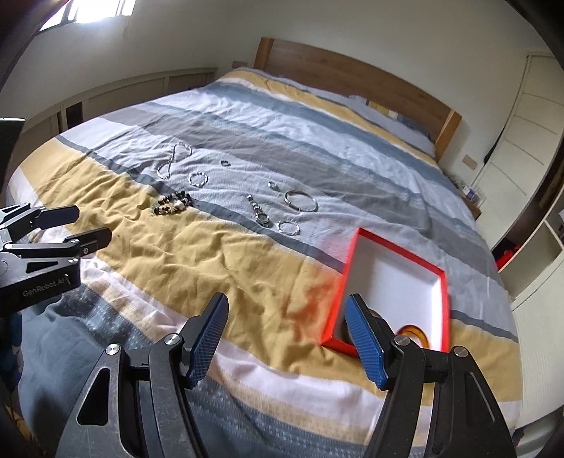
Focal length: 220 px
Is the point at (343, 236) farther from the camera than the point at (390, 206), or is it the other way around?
the point at (390, 206)
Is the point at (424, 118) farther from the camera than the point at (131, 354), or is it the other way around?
the point at (424, 118)
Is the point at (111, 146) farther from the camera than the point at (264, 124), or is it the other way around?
the point at (264, 124)
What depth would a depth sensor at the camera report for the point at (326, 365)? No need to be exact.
~23 centimetres
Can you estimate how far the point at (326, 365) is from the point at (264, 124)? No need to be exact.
~76 centimetres
